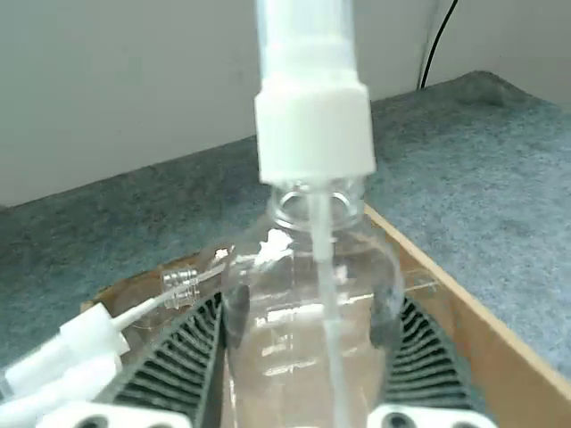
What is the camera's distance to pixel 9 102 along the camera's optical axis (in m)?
0.30

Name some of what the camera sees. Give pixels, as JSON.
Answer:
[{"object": "spray-topped bottle", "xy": [308, 251]}]

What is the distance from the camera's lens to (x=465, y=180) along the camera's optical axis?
308 millimetres

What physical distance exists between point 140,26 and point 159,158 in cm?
11.2

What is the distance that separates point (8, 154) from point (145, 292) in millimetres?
229

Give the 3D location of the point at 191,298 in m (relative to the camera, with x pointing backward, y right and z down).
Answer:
(-0.184, -0.048, 0.038)

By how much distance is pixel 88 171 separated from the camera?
353 millimetres

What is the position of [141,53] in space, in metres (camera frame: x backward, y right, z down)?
(-0.318, -0.122, -0.127)

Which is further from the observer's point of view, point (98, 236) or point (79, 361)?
point (98, 236)

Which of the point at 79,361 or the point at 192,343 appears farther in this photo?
the point at 79,361

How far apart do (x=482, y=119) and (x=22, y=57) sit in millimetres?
383

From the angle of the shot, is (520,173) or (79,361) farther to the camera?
(520,173)

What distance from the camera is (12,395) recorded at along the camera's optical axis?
0.453 ft

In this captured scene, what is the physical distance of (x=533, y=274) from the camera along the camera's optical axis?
0.23 metres

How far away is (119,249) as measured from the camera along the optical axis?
28.7 cm

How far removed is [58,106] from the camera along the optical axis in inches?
12.44

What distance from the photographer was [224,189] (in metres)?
0.33

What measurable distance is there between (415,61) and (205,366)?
0.42 m
